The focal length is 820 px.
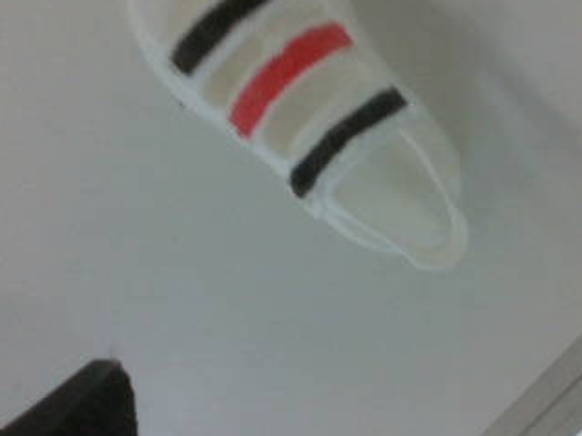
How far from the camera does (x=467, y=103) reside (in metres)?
0.26

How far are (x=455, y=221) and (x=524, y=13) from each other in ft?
0.23

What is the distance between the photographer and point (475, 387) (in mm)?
318

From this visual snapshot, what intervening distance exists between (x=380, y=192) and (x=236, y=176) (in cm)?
5.3

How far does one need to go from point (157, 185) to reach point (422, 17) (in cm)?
9.7

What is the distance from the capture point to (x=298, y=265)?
0.28 meters

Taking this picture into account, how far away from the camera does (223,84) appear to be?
22.4 cm

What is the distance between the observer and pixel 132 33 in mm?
239

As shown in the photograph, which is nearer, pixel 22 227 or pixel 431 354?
pixel 22 227

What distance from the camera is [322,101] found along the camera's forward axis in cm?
22.0

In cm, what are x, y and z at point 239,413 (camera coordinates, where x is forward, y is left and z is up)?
(30.5, 1.8, -7.1)

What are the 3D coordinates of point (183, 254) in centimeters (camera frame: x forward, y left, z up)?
(27.3, 3.5, -1.2)

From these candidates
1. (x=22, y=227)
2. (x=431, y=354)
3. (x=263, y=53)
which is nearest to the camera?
(x=263, y=53)

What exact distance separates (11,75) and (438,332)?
0.557 feet

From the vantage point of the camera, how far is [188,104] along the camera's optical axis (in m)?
0.24

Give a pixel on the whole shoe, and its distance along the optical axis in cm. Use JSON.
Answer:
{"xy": [291, 103], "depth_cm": 22.1}

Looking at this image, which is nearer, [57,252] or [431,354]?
[57,252]

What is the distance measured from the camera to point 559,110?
269 mm
